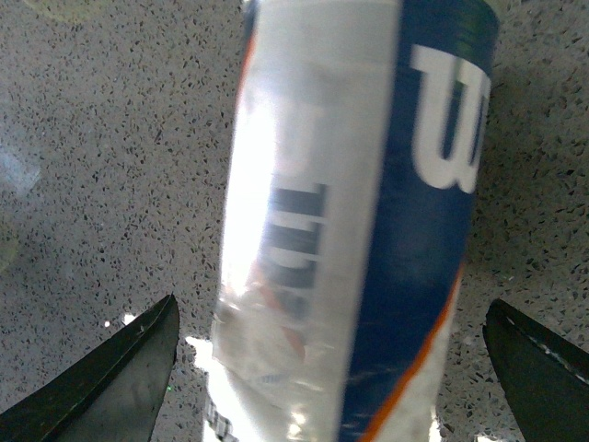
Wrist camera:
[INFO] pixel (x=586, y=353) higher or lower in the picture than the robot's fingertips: lower
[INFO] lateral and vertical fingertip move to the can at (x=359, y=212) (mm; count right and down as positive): [5, -34]
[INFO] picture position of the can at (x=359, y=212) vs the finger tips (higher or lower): higher
